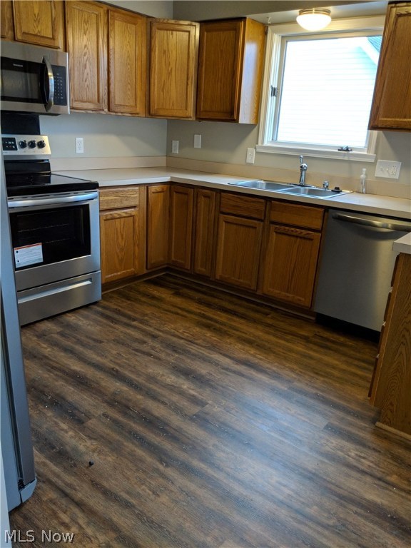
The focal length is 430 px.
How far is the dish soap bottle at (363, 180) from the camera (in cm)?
327.3
